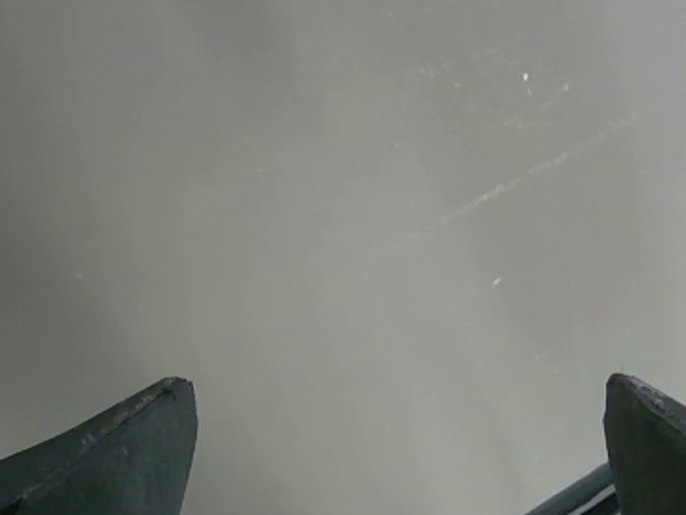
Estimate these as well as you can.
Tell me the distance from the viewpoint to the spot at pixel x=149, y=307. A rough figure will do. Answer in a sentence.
It's roughly 294 mm from the lens.
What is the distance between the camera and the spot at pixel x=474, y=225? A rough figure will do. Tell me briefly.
About 327 mm.
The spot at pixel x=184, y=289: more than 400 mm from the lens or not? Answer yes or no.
no
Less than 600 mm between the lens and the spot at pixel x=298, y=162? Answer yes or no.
yes
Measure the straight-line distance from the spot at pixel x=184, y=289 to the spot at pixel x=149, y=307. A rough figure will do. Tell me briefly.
16 mm or so.
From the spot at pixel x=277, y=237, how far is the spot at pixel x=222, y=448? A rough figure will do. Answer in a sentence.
That's roughly 100 mm.
